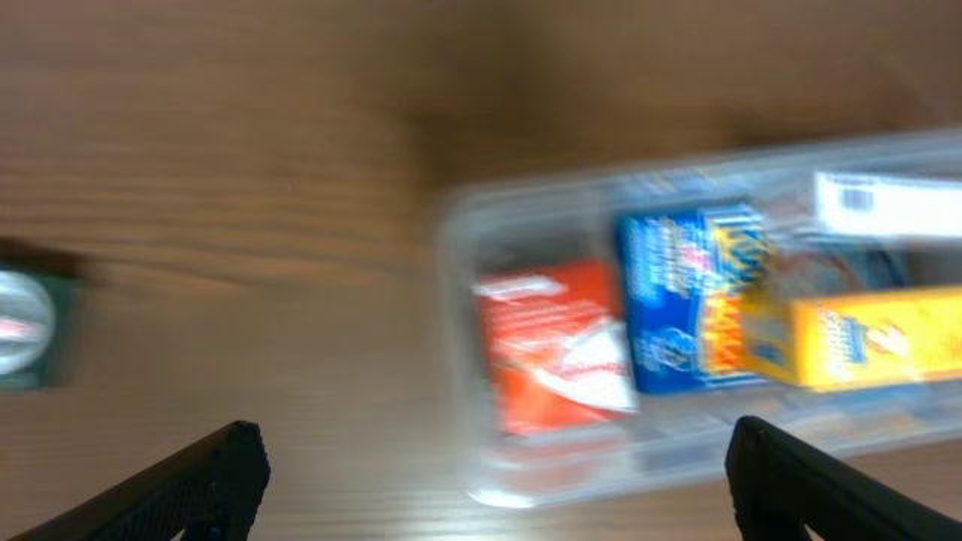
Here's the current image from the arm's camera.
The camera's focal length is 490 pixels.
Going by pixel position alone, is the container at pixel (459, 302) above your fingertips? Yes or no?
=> yes
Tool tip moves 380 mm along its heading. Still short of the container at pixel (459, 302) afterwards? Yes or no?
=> no
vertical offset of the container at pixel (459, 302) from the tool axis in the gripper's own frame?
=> down 75 mm
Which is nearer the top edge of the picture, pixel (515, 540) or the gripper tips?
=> the gripper tips
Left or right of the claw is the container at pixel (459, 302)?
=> left
